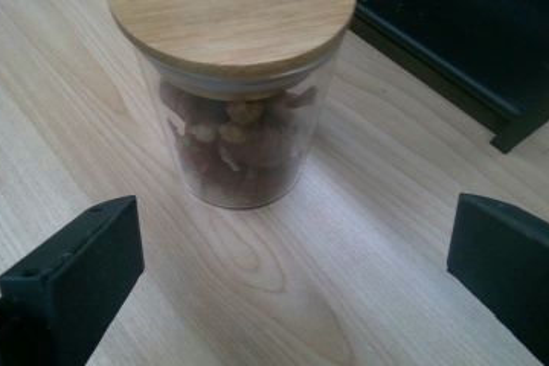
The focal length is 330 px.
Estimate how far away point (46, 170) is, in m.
0.155
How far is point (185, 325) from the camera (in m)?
0.127
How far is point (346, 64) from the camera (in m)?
0.198
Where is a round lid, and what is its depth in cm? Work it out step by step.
Location: (246, 40)
Endpoints: (131, 39), (337, 39)
Apparent size = 337 - 131 = 206 px
Actual size ≈ 5.0 cm
Depth = focal length * actual size / apparent size = 330 * 5.0 / 206 = 8.0 cm
